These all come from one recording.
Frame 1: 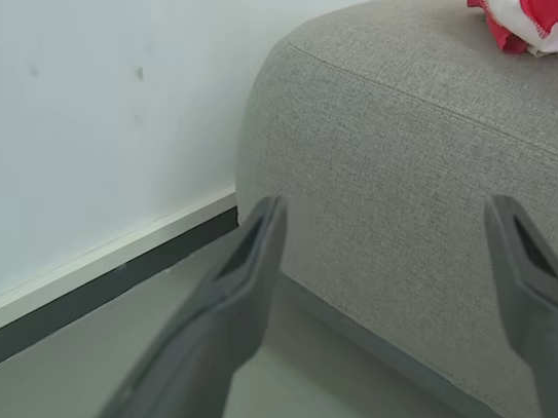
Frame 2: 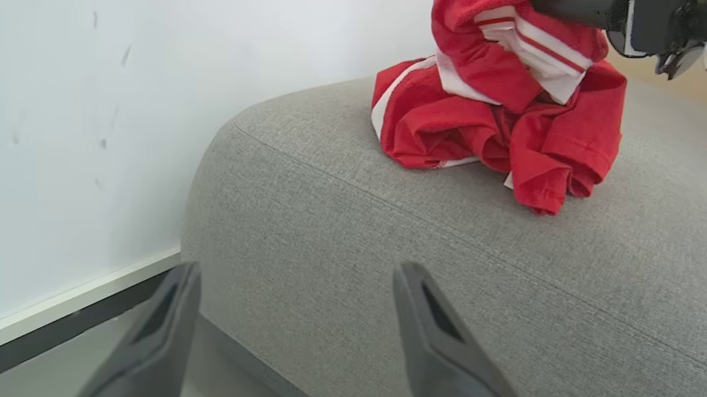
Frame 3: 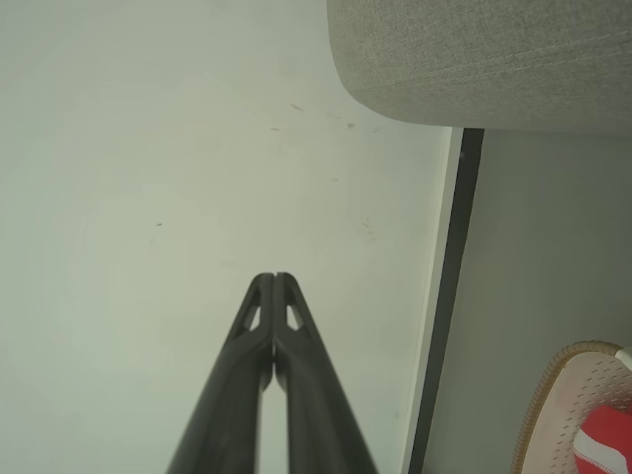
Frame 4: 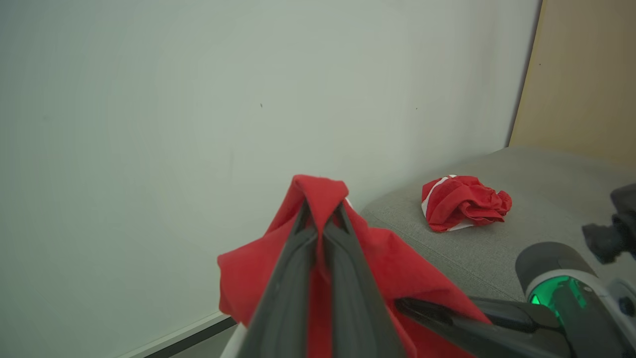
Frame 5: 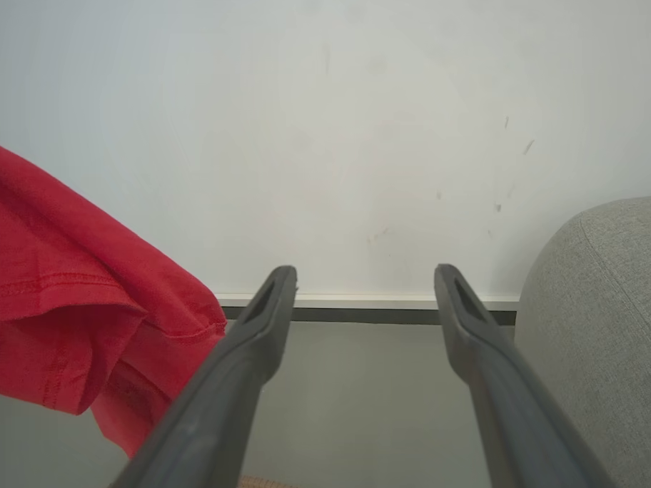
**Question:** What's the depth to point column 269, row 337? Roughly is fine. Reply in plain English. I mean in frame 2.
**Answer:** In camera coordinates, point column 269, row 337 has a depth of 0.46 m.

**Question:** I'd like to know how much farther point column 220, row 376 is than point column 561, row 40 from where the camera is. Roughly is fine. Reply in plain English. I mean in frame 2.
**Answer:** Seen from the camera, point column 220, row 376 lies further off than point column 561, row 40 by about 0.20 m.

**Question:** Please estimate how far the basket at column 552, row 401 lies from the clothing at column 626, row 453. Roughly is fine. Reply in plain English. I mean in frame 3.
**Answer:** Going straight from the basket at column 552, row 401 to the clothing at column 626, row 453 covers 0.08 m.

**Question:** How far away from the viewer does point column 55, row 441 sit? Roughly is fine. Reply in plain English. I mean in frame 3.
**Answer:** The camera depth at point column 55, row 441 is 0.69 m.

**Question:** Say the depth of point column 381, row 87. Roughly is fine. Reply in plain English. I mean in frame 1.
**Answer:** Point column 381, row 87 appears at a camera distance of 0.37 m.

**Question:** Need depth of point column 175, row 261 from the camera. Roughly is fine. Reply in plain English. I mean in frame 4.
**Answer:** Along the camera's viewing axis, point column 175, row 261 is 0.53 m out.

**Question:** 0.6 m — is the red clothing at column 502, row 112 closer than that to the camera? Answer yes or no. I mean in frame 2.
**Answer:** Yes.

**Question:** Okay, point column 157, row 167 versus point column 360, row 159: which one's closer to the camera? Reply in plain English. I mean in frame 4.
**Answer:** Of point column 157, row 167 and point column 360, row 159, the camera is closer to point column 157, row 167.

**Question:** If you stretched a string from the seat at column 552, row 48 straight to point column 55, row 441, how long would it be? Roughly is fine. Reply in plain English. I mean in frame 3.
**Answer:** Taking depth into account, the seat at column 552, row 48 and point column 55, row 441 are 1.02 m apart.

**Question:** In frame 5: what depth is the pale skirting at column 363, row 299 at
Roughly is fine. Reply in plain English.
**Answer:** The distance between the camera and the pale skirting at column 363, row 299 comes out to 0.64 m.

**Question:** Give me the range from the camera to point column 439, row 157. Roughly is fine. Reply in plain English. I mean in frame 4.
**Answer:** Point column 439, row 157 appears at a camera distance of 1.01 m.

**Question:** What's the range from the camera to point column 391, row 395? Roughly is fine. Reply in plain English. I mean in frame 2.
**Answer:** The camera depth at point column 391, row 395 is 0.40 m.

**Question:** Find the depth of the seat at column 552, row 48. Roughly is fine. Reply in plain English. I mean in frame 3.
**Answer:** The distance from the camera to the seat at column 552, row 48 is 0.17 m.

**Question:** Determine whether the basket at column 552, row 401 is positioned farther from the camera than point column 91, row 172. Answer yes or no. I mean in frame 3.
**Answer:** No.

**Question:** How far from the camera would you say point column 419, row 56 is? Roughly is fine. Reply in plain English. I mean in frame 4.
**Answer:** Point column 419, row 56 sits 0.75 m from the camera.

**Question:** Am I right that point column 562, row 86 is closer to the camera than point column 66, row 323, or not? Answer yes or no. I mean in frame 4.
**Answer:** No.

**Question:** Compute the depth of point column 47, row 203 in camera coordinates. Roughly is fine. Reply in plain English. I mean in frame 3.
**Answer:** From where the picture was taken, point column 47, row 203 is about 0.55 m away.

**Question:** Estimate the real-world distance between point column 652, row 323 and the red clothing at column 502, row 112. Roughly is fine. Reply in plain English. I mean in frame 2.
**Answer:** distance from point column 652, row 323 to the red clothing at column 502, row 112 is roughly 0.19 m

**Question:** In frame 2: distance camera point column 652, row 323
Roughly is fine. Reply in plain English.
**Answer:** The photo places point column 652, row 323 at a depth of 0.34 m.

